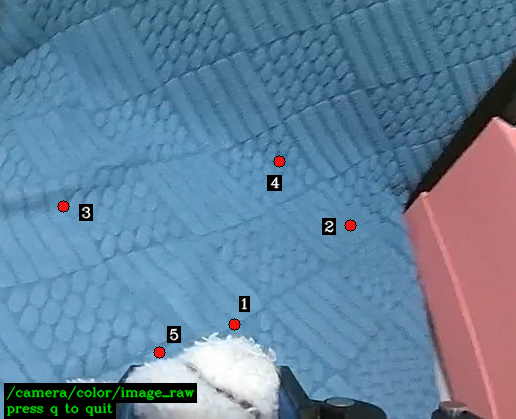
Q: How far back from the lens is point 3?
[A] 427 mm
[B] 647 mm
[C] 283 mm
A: C
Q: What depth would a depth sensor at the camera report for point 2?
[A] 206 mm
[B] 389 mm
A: B
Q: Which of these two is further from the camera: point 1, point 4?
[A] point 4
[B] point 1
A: A
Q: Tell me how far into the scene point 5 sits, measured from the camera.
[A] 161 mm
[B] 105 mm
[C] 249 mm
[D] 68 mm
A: C
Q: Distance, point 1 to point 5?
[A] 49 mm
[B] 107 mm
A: A
